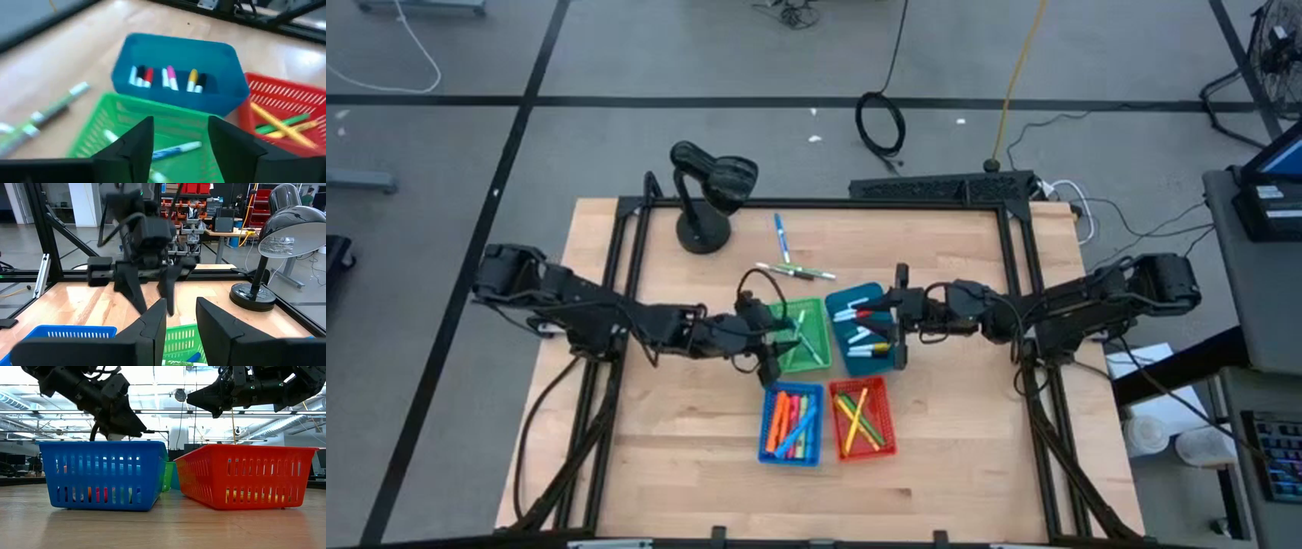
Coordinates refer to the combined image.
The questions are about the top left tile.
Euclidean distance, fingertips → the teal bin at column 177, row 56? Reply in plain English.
The separation between the fingertips and the teal bin at column 177, row 56 measures 8 in.
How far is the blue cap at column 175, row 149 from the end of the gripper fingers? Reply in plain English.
The distance from the fingertips to the blue cap at column 175, row 149 is 5 in.
